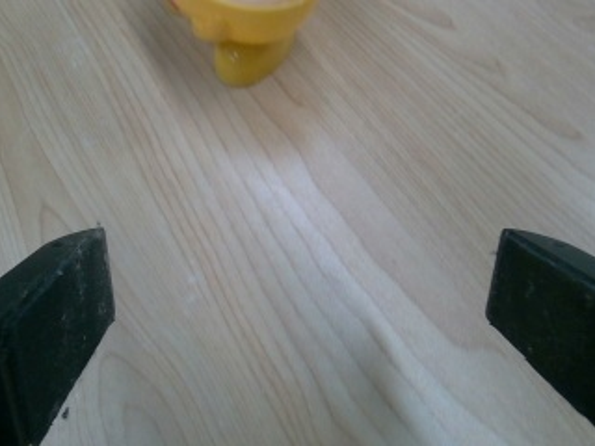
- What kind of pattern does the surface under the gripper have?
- It has a light wood grain pattern with curved, streaky lines.
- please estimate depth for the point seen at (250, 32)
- 16.3 cm
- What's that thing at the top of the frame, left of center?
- It's a yellow object with a rounded foot at the bottom, but it's cut off by the frame so I can't tell exactly what it is.
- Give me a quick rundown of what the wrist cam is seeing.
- The camera is looking down at a pale wood-grain surface, with two dark gripper fingers coming in from the left and right edges. A yellow object is partly visible at the top, and the space between the fingers is empty.
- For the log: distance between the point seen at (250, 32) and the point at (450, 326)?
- 14.1 cm
